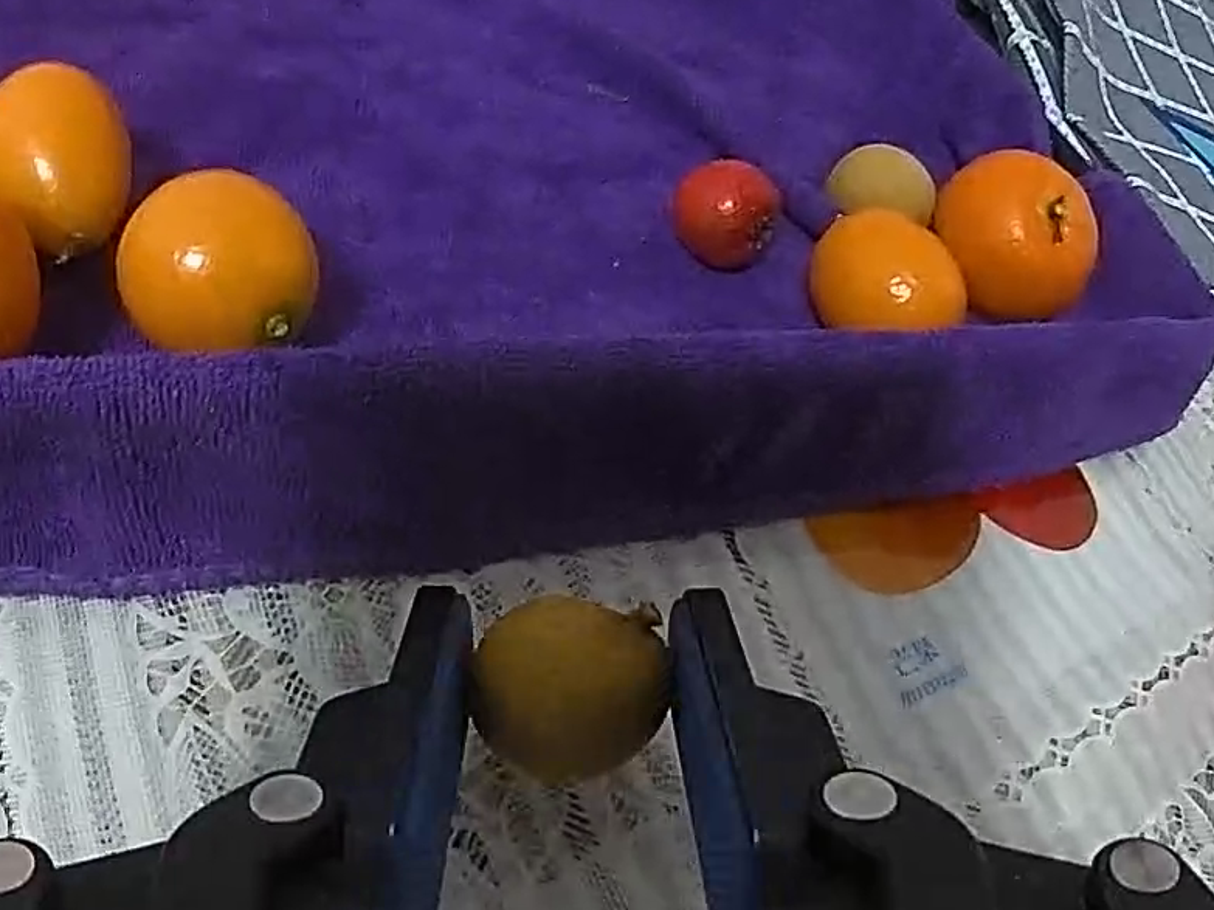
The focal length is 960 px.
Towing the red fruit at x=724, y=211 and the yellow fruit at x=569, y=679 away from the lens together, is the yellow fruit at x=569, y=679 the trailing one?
Yes.
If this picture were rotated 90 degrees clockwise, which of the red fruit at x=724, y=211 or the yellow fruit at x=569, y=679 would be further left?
The yellow fruit.
